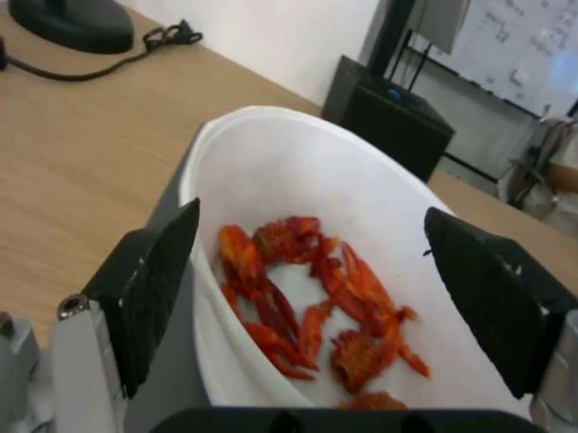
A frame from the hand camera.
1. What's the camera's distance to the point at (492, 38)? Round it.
235 centimetres
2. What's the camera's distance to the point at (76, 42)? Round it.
39 centimetres
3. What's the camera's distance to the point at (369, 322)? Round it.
24 centimetres
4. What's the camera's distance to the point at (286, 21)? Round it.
56 centimetres
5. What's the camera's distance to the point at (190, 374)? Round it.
19 centimetres
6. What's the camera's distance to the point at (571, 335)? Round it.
7 centimetres
